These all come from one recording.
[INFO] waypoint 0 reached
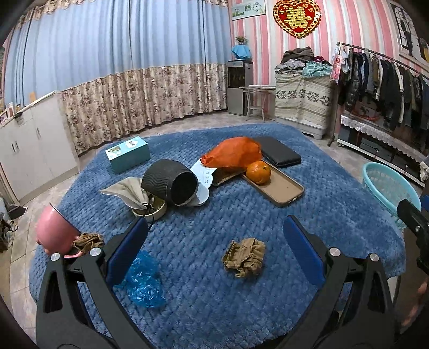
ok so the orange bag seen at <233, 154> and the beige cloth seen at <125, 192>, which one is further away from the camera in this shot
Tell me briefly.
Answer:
The orange bag sits farther back.
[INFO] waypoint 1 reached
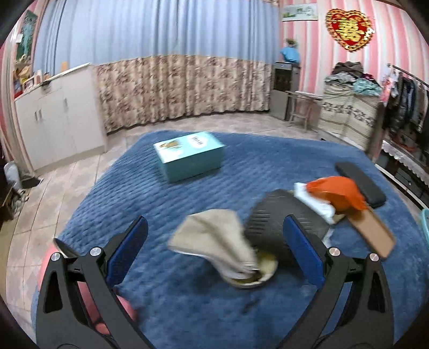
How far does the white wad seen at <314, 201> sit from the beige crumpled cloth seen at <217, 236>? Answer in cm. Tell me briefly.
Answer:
roughly 14.9 centimeters
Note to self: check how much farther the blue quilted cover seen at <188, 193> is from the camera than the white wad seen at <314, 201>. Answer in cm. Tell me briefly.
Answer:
By about 4.9 centimeters.
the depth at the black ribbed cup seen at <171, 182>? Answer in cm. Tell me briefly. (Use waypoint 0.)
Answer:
Estimated at 22.3 centimeters.
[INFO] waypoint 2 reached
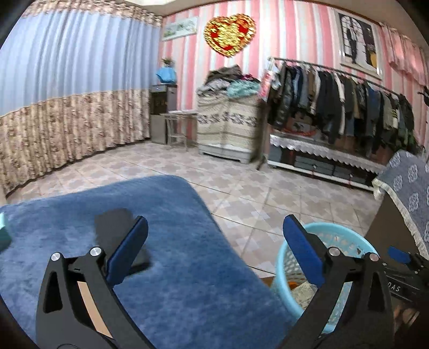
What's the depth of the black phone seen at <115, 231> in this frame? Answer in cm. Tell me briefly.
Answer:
About 23.9 centimeters from the camera.
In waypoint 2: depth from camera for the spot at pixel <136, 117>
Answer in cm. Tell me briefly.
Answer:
The camera is 253.3 centimeters from the spot at pixel <136, 117>.
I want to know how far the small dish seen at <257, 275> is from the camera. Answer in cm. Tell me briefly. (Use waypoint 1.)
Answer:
It's 13.2 centimeters away.
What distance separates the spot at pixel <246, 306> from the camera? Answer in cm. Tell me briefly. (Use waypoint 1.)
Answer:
Depth: 11.6 centimeters.
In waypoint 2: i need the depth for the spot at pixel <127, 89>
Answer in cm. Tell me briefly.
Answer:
About 219.4 centimeters from the camera.
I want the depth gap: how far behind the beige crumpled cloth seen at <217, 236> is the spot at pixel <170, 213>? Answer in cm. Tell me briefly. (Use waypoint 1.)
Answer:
Around 6.8 centimeters deeper.
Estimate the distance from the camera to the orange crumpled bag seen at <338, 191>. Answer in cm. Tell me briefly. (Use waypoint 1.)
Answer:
Roughly 18.5 centimeters from the viewpoint.
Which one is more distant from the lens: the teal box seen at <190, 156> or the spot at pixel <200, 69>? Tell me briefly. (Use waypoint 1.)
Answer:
The spot at pixel <200, 69>, by depth.
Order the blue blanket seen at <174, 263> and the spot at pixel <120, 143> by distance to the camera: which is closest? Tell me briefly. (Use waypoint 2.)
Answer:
The blue blanket seen at <174, 263>, it seems.
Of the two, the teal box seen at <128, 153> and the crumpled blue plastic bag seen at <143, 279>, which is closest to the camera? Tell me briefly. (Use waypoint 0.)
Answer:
The crumpled blue plastic bag, I think.
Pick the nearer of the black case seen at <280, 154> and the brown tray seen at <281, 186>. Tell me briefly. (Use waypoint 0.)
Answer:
Looks like the brown tray.
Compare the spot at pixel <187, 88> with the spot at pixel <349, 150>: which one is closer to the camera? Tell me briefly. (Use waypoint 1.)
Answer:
The spot at pixel <349, 150>, I think.
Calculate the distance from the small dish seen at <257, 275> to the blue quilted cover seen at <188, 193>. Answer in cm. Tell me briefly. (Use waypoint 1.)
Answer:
Straight line: 15.8 centimeters.
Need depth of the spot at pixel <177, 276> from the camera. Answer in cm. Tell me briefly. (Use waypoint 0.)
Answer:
Close to 16.4 centimeters.
